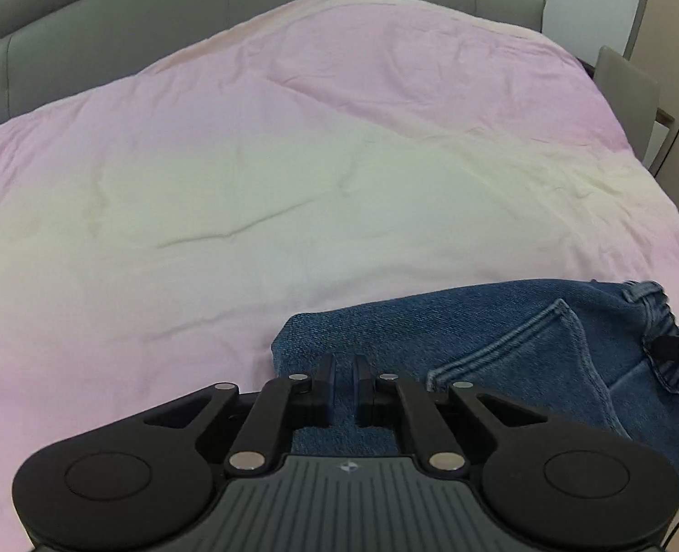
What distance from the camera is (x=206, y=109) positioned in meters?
0.419

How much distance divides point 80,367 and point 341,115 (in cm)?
40.9

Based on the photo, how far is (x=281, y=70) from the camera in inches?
18.79

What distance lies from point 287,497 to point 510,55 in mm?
796

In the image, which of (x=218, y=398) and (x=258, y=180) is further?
(x=258, y=180)

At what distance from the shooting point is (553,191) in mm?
363

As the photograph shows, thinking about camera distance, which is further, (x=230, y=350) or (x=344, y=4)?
(x=344, y=4)

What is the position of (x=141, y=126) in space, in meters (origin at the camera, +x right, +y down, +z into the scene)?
(-0.288, -0.215, 0.394)

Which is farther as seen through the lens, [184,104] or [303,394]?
[184,104]

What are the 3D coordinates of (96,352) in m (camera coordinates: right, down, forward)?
(-0.168, 0.051, 0.184)

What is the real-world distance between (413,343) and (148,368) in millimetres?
160

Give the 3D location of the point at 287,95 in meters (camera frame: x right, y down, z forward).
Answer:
(-0.079, -0.263, 0.442)

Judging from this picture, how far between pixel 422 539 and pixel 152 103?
596mm

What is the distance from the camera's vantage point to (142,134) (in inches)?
15.04

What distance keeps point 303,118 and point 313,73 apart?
0.424 ft

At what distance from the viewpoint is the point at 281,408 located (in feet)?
0.274

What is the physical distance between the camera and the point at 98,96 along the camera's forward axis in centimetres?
44.8

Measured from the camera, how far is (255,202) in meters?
0.311

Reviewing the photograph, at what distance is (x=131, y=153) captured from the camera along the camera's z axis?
1.176 ft

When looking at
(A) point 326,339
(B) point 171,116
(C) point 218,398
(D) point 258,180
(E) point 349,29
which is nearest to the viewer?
(C) point 218,398

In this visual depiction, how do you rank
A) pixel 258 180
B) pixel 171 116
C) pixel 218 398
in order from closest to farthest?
1. pixel 218 398
2. pixel 258 180
3. pixel 171 116

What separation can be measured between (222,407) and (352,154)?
13.39 inches

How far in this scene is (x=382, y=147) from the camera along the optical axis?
0.382 m
